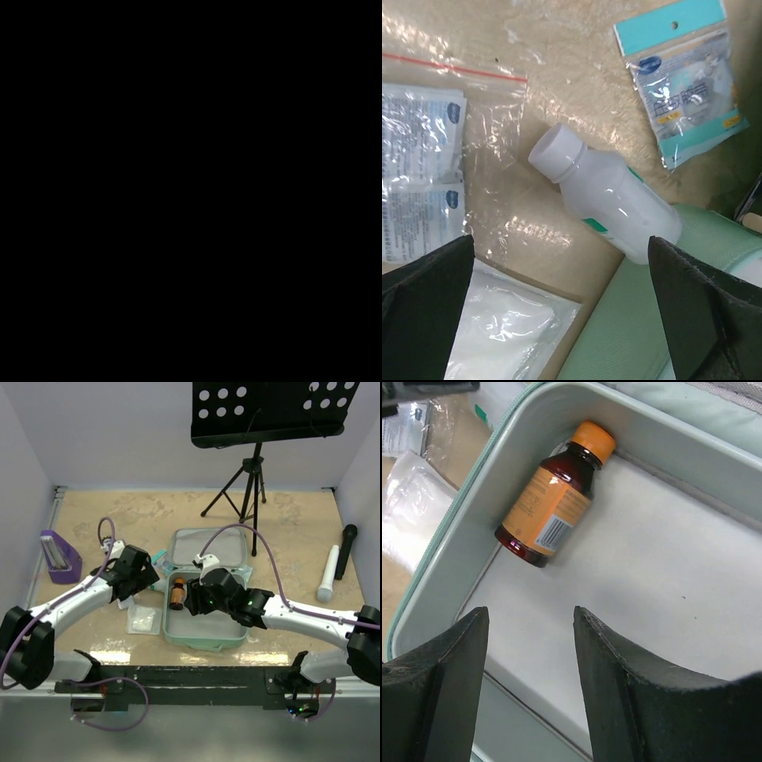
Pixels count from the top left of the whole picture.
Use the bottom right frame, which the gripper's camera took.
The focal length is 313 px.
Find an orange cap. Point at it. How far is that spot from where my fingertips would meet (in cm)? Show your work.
Where the fingertips would meet: at (529, 614), depth ≈ 14.9 cm
Orange cap: at (593, 441), depth ≈ 20.1 cm
Forward = object depth - fingertip depth = 20.1 - 14.9 = 5.2 cm
Right of the fingertips ≈ 4.1 cm
Down from the fingertips ≈ -10.6 cm
Distance = √(forward² + right² + down²) = √(5.2² + 4.1² + (-10.6)²) = 12.5 cm
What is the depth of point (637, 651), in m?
0.09
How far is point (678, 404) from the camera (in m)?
0.15
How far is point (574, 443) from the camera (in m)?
0.20
